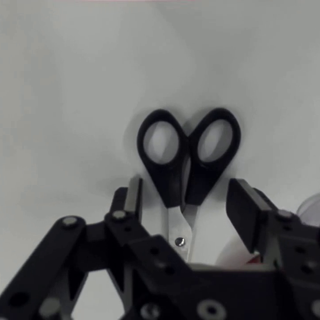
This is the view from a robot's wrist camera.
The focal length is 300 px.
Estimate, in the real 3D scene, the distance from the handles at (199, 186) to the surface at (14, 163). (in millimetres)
96 mm

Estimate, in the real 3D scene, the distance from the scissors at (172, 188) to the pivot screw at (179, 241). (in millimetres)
38 mm

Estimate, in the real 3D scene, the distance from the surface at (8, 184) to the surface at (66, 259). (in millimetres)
75 mm

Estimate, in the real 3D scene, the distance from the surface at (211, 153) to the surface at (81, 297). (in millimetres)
119 mm

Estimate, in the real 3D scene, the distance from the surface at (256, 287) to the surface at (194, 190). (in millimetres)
80 mm

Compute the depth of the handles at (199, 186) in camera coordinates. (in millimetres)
164 mm

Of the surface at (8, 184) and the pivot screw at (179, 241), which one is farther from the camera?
the pivot screw at (179, 241)

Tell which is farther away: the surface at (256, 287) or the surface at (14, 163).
the surface at (14, 163)

